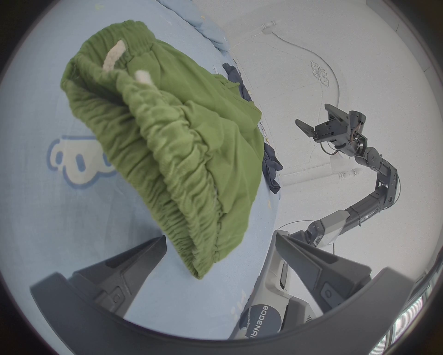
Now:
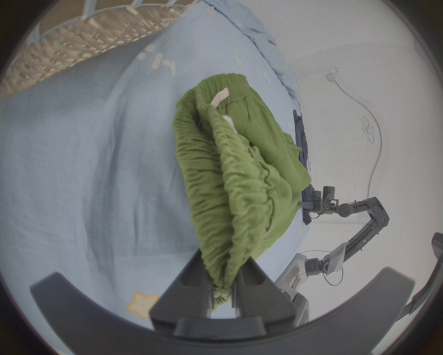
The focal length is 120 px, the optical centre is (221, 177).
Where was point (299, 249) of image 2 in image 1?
[276, 225]
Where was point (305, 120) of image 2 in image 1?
[245, 78]
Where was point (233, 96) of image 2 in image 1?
moved
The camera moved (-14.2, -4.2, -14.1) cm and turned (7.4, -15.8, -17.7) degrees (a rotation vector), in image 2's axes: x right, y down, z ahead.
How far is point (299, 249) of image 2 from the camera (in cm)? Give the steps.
In image 1: (276, 225)
Lens distortion: too large to triangulate
Depth by eye ≈ 53.2 cm
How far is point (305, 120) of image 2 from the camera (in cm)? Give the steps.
In image 1: (245, 78)
Lens distortion: too large to triangulate
Depth by eye ≈ 88.1 cm
